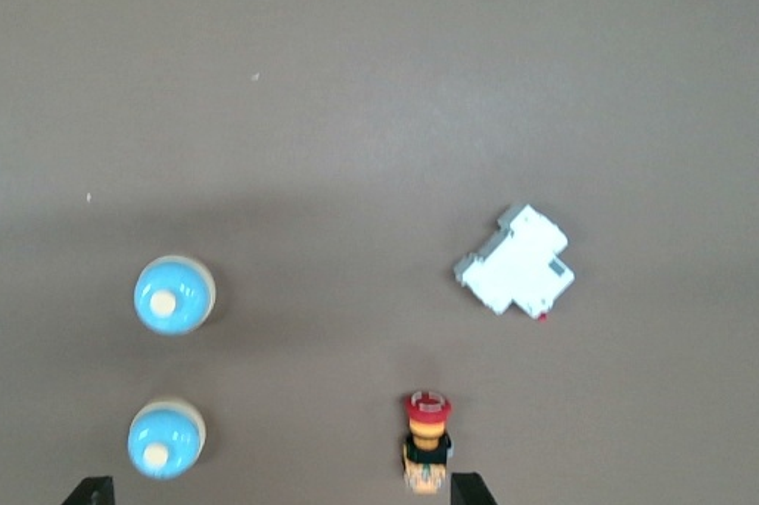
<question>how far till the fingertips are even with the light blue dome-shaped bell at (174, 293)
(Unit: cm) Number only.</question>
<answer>27.5</answer>
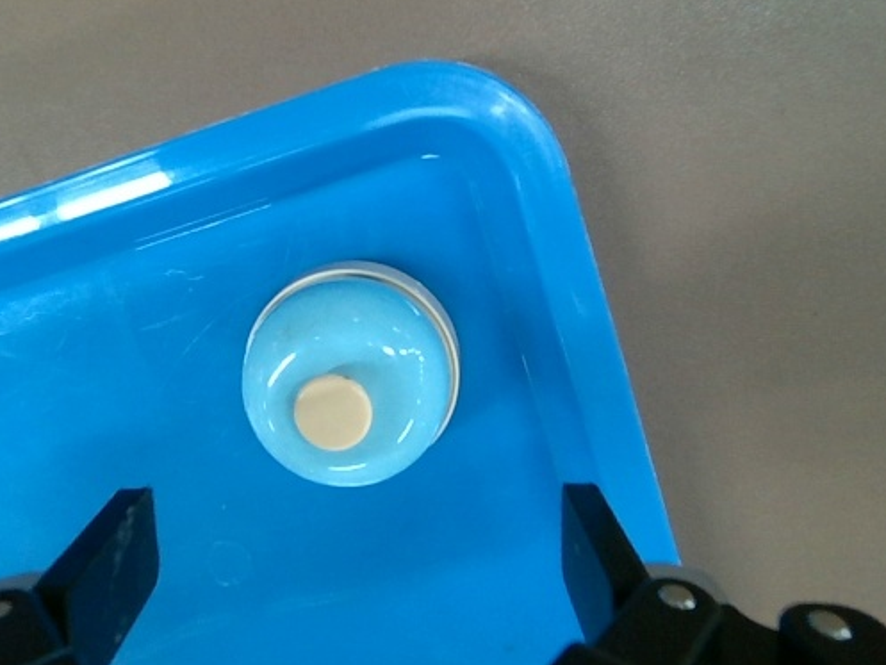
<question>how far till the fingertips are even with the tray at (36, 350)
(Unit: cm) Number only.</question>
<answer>6.4</answer>
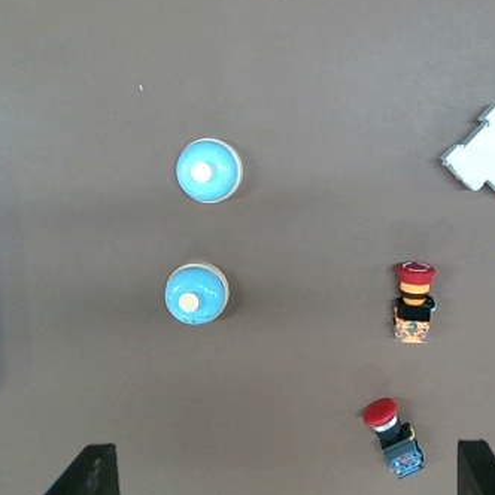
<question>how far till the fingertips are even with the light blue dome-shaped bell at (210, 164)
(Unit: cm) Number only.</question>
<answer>38.8</answer>
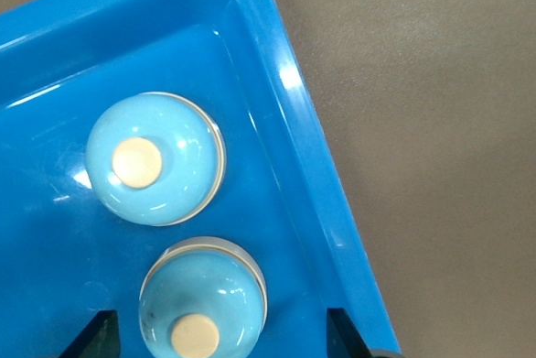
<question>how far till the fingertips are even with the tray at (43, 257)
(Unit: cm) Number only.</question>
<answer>2.8</answer>
